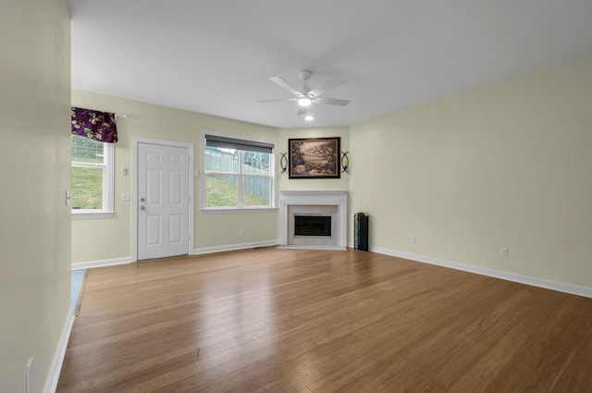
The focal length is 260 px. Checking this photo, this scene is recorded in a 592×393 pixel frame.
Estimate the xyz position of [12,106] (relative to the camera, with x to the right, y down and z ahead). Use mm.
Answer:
(-1112, -352, 1014)

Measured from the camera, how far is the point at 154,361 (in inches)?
68.5

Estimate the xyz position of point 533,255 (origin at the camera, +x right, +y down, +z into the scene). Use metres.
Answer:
(3.04, 0.76, 3.32)

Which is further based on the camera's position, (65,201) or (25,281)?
(65,201)

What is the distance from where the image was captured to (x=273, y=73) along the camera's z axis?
3346 millimetres

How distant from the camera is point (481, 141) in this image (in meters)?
3.79

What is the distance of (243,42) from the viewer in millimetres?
2674

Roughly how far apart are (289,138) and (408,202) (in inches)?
114

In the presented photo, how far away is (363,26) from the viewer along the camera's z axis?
243 centimetres

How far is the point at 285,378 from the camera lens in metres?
1.58

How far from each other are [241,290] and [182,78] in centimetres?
288

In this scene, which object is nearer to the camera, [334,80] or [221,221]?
[334,80]

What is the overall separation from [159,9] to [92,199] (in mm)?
3163

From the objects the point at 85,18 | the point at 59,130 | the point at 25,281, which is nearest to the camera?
the point at 25,281

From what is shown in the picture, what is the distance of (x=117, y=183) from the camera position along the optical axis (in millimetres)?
4184

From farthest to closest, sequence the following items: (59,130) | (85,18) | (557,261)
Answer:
(557,261), (85,18), (59,130)

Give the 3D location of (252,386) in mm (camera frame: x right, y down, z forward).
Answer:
(-256, 1111, 1508)

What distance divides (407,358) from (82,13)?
12.6 feet

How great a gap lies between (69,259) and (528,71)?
556 cm

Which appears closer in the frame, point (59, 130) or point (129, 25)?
point (59, 130)

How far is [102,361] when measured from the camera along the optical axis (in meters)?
1.74

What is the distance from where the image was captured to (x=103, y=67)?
321 centimetres

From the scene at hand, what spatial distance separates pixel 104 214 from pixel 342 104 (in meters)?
3.99
